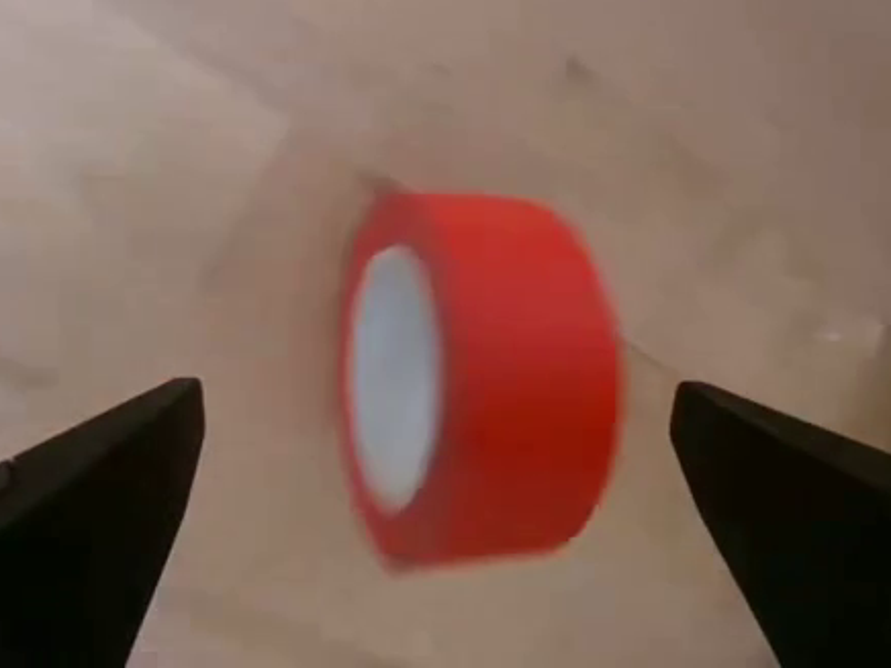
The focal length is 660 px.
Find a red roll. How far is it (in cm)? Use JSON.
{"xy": [479, 334], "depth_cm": 8.6}
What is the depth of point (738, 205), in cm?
17.2
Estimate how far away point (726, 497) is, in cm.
9.2
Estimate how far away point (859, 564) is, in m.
0.071
